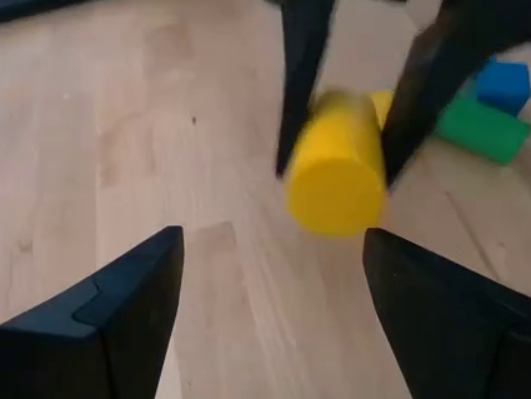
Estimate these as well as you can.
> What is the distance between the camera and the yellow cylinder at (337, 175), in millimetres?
The camera is 115 mm from the yellow cylinder at (337, 175).
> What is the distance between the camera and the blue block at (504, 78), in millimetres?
The camera is 259 mm from the blue block at (504, 78).
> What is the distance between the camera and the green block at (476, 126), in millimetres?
The camera is 254 mm from the green block at (476, 126).
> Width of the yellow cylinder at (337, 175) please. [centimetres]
2.7 cm wide.
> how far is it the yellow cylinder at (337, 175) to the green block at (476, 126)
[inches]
Around 7.4 in, point to point.
